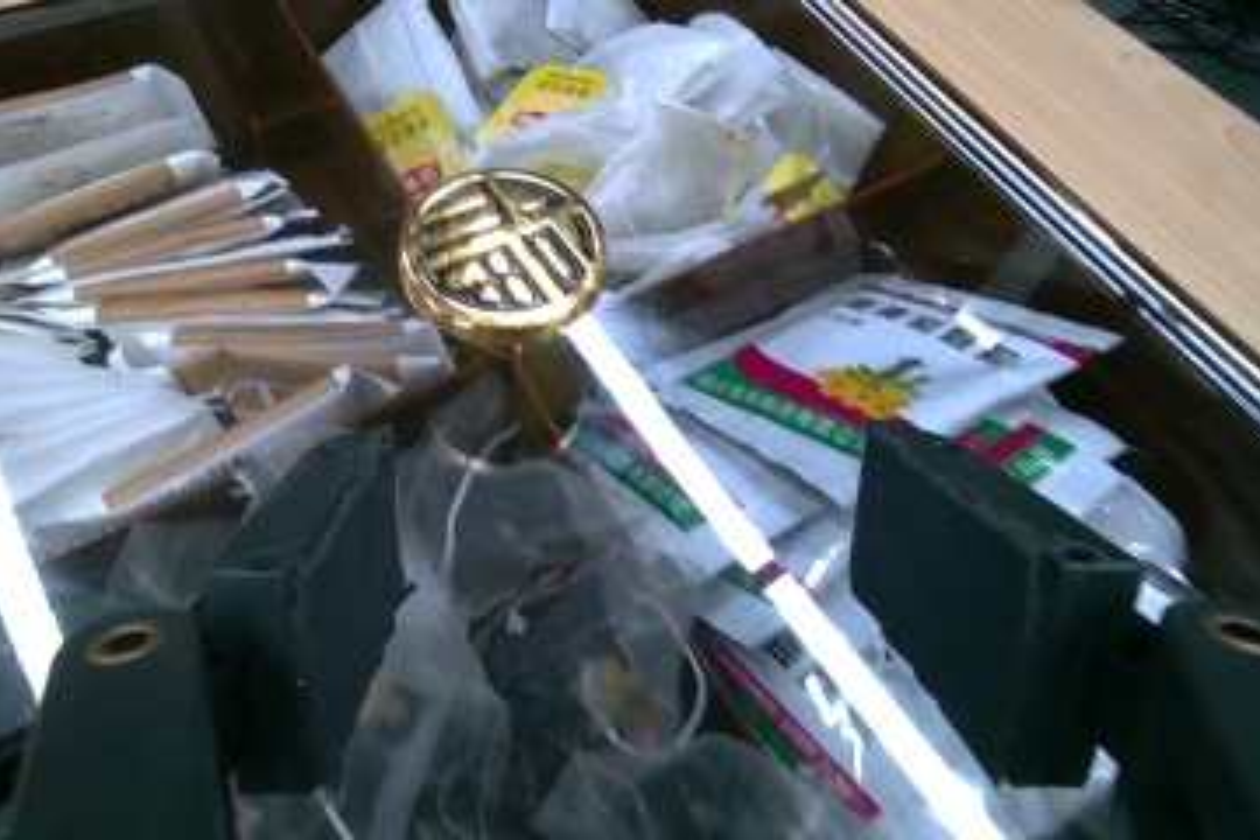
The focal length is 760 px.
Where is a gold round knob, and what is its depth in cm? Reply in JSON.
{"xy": [505, 236], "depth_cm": 12.2}
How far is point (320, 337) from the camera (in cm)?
14.6
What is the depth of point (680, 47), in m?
0.193
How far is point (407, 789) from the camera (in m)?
0.109
